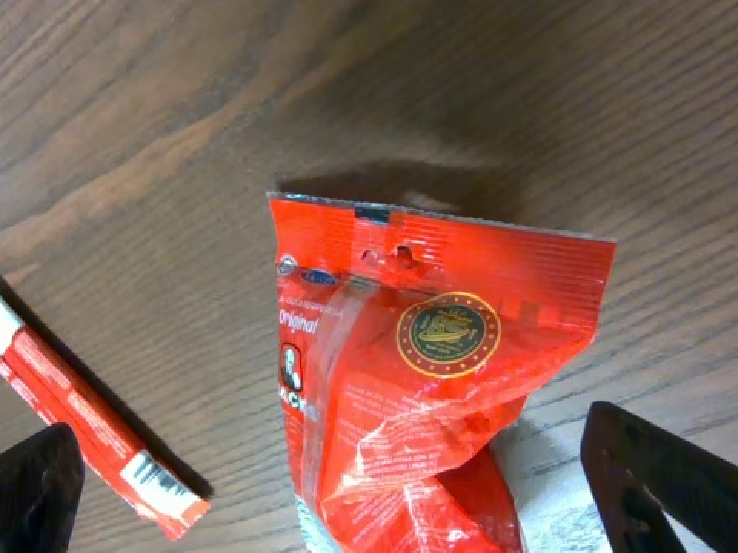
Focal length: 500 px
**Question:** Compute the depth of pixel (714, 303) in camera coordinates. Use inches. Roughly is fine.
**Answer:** about 7 inches

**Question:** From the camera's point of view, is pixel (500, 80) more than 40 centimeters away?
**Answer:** no

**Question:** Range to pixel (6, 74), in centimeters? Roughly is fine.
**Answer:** about 21 centimeters

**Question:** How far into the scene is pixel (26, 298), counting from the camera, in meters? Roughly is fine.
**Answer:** about 0.22 meters

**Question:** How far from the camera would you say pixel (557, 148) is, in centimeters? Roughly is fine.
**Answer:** about 17 centimeters

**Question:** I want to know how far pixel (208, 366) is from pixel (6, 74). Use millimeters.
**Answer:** about 161 millimeters

